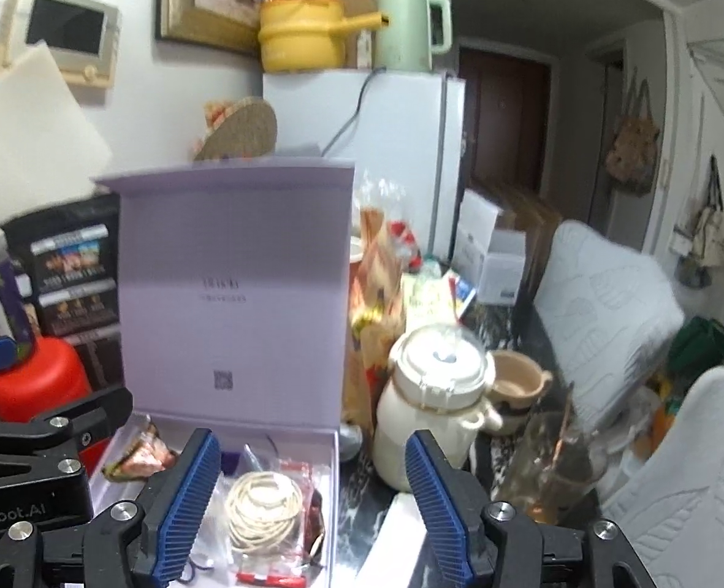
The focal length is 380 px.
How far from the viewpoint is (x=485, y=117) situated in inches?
129.59

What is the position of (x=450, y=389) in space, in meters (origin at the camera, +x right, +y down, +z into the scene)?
(0.069, 0.072, 0.278)

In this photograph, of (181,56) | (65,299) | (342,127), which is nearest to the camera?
(65,299)

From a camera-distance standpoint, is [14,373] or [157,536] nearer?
[157,536]

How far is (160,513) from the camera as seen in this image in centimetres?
6.7

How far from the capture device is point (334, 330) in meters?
0.330

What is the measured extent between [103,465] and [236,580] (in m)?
0.162

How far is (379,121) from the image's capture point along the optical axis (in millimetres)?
864

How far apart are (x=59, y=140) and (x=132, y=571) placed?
566 millimetres

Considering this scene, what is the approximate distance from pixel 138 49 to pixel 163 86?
0.357 feet

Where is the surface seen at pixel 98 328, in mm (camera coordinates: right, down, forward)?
(-266, 29, 315)

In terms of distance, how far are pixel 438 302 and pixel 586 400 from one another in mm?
287

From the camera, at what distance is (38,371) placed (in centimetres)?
22.8

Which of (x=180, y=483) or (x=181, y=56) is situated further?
(x=181, y=56)

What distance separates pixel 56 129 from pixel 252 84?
2.333ft

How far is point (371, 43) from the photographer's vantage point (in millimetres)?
918

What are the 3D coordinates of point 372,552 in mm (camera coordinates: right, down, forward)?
(15, 214, 263)

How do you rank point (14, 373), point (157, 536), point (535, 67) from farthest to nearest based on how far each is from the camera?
point (535, 67) → point (14, 373) → point (157, 536)

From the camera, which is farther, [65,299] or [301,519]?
[65,299]

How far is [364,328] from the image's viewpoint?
0.321 metres

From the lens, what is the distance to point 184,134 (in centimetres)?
70.8

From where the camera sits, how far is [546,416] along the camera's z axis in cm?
30.6

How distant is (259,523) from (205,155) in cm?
47.8
